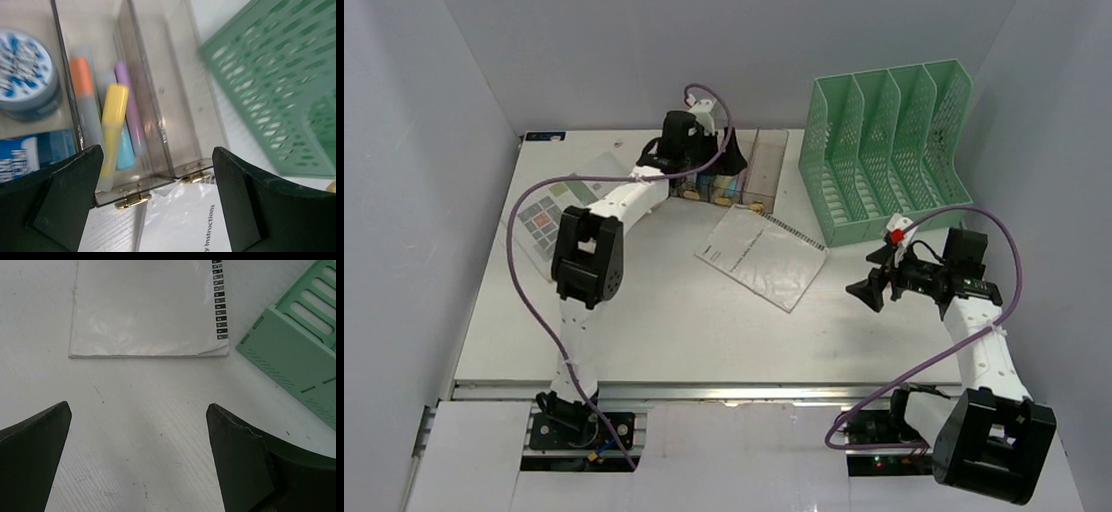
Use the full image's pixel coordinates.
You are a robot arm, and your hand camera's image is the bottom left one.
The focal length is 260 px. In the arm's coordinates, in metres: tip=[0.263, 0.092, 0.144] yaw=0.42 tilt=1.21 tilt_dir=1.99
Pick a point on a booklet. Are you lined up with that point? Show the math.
Booklet: pixel (142, 292)
Spot straight below the gripper: (141, 435)
Error right in the image ≈ -0.002 m
Error up in the image ≈ 0.170 m
Image right, in the arm's axes = (cos(yaw), sin(yaw)) = (cos(0.42), sin(0.42)) = (0.913, 0.408)
Image up, in the arm's axes = (-sin(yaw), cos(yaw)) = (-0.408, 0.913)
Move = error right × image right + error up × image up = -0.002 × (0.913, 0.408) + 0.170 × (-0.408, 0.913) = (-0.071, 0.154) m
New position = tip + move = (0.263, 0.092) + (-0.071, 0.154) = (0.192, 0.246) m
Distance to move = √((-0.071)² + 0.154²) = 0.170 m
Lined up (within 0.02 m)? 0.170 ≥ 0.02, so no
